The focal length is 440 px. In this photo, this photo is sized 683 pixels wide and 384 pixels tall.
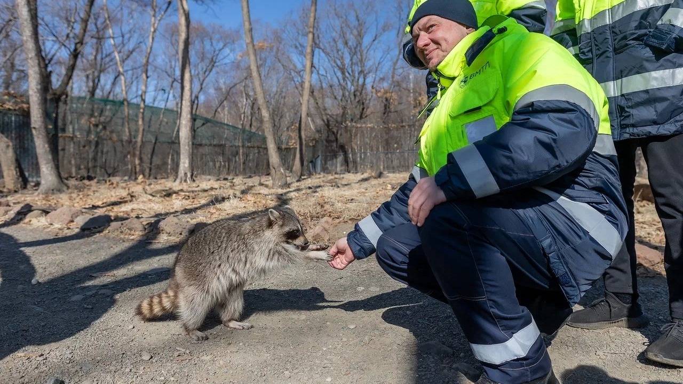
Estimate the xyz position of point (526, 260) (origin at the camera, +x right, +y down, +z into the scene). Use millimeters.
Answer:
(741, 272, 1767)

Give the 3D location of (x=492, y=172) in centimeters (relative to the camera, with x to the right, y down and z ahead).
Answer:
(55, -7, 162)

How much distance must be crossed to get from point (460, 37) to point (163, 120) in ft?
70.9

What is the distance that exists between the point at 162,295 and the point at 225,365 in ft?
2.88

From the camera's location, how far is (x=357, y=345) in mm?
2525

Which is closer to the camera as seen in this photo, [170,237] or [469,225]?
[469,225]

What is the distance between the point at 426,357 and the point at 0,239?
573cm

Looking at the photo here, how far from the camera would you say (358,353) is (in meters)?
2.43

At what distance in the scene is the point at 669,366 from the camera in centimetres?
223

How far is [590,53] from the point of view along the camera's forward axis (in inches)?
102

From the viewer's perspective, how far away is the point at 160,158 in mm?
19281

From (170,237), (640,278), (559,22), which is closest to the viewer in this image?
(559,22)

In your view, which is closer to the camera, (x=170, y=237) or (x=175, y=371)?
(x=175, y=371)

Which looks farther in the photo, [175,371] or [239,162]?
[239,162]

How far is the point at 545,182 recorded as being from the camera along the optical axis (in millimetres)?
1698

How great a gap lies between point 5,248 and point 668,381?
616 cm

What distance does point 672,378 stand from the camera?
6.99 ft

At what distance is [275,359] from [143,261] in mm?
2731

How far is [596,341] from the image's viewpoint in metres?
2.54

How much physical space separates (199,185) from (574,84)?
11.0 meters

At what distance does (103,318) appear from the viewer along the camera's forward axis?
3033mm

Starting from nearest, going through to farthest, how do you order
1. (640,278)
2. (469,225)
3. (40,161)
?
(469,225) < (640,278) < (40,161)

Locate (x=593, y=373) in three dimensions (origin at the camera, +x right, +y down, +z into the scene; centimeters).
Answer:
(125, 90, 220)
